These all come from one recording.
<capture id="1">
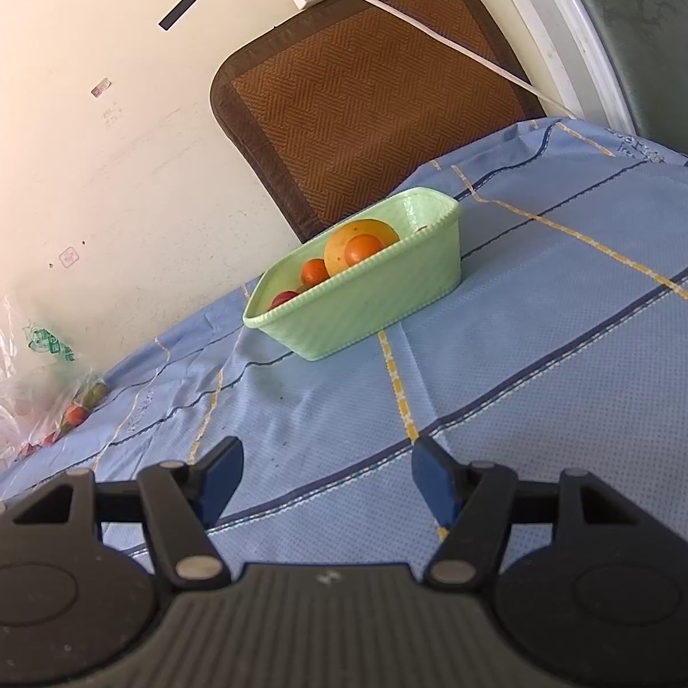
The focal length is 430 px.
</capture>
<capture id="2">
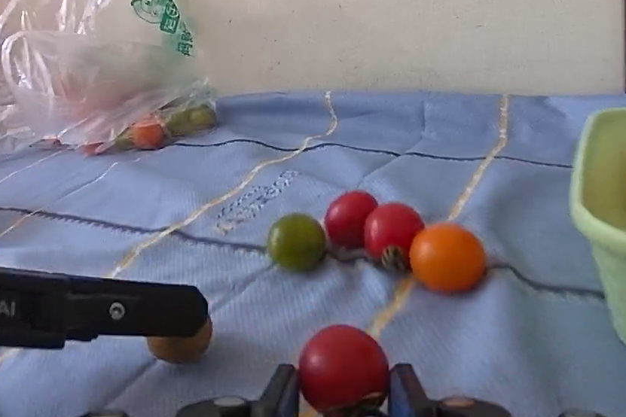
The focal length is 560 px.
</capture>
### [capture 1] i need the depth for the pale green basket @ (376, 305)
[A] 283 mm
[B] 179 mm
A

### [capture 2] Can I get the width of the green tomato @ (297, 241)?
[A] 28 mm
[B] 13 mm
A

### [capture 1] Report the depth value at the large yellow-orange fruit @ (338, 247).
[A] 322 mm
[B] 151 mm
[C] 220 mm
A

